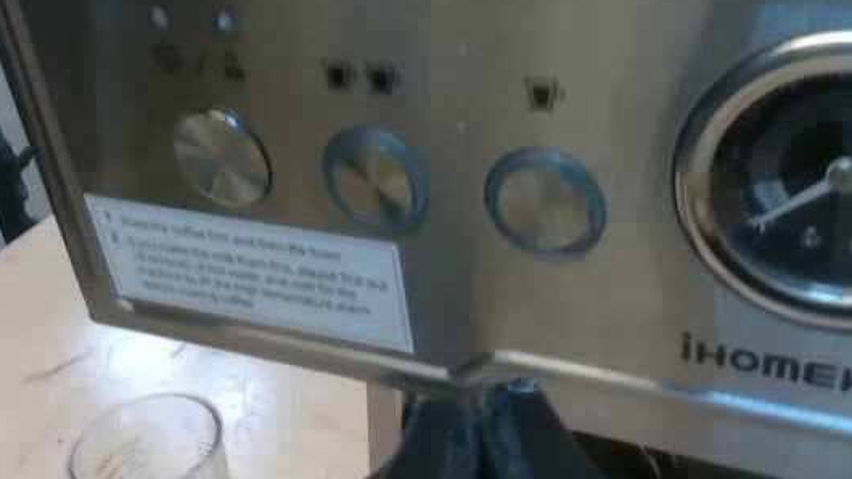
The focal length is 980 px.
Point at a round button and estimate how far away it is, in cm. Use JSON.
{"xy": [222, 159], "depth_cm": 17.6}
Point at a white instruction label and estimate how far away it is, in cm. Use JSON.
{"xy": [322, 283], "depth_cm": 18.3}
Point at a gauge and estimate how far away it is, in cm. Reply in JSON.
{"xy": [822, 166], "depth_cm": 13.9}
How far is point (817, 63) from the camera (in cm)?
12.8
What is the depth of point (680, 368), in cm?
16.3
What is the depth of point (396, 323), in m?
0.182
